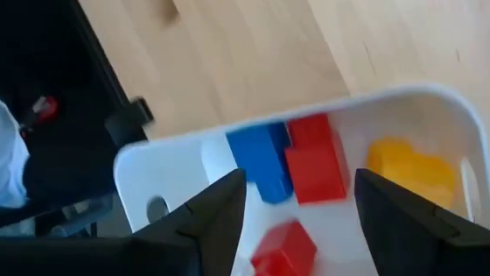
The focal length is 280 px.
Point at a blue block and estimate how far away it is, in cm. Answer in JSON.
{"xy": [264, 160], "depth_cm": 18.8}
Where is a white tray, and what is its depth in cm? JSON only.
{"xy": [167, 173], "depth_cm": 21.0}
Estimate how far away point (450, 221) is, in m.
0.065
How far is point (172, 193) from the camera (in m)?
0.214
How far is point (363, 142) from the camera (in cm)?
19.5
